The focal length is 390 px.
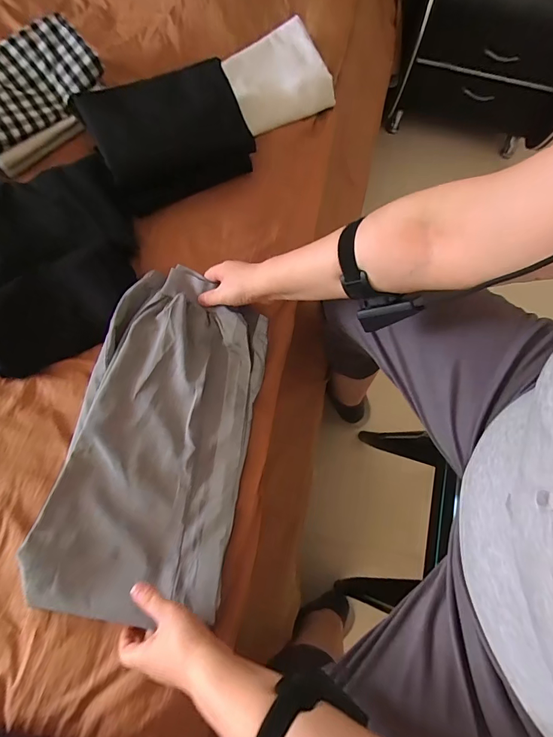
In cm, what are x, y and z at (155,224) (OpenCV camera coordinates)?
(-20.4, -24.2, 65.0)

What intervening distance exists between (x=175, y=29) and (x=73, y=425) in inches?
30.91

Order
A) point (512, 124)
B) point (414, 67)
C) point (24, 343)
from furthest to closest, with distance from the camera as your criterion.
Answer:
point (512, 124), point (414, 67), point (24, 343)

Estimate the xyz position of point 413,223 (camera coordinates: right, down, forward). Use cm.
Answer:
(12.7, -13.4, 35.7)

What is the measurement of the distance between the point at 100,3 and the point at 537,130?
4.363 ft

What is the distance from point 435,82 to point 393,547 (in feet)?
4.453

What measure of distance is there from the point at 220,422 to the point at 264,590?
9.70 inches

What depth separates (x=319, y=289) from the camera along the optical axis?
45.7 centimetres

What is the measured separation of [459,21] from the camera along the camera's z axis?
1.042 meters

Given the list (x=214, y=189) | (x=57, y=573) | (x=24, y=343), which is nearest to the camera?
(x=57, y=573)

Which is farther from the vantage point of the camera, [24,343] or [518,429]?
[24,343]

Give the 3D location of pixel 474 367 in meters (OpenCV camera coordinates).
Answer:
(0.240, -0.002, 0.466)

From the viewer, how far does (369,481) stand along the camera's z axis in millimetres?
958

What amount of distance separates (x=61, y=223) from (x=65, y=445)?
34.3 centimetres

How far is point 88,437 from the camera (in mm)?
511

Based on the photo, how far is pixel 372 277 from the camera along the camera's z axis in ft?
1.327

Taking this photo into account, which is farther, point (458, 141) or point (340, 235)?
point (458, 141)

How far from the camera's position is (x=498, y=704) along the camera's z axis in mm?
359

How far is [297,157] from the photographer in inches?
29.66

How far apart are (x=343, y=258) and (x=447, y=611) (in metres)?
0.396

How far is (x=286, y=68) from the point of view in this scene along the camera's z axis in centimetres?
74.2

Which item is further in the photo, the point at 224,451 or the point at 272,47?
the point at 272,47

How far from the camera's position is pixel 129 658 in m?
0.417
